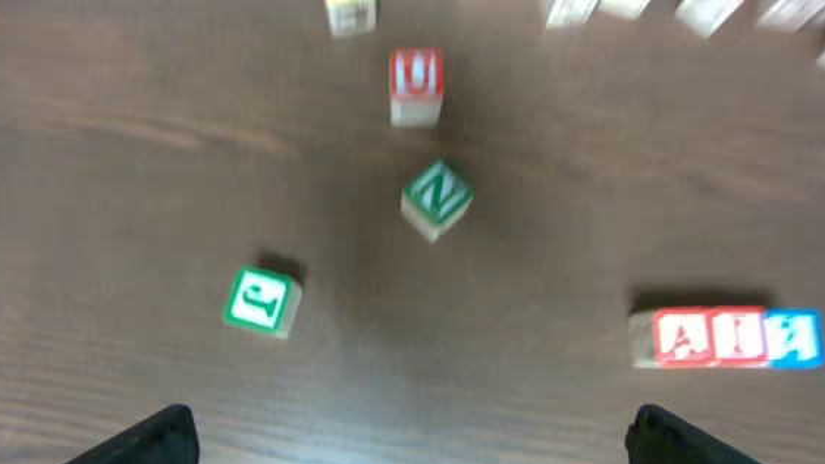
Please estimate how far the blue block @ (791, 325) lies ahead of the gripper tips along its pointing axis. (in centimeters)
That'd be 14.7 centimeters.

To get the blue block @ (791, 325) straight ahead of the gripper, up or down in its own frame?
The gripper should go down.

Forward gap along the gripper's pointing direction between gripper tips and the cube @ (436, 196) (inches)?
Approximately 7.2 inches.

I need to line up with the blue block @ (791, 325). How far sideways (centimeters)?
Probably 20.9 centimeters to the right.

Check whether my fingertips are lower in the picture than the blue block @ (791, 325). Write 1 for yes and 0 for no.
1.

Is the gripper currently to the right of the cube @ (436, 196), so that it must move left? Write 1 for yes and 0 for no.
0

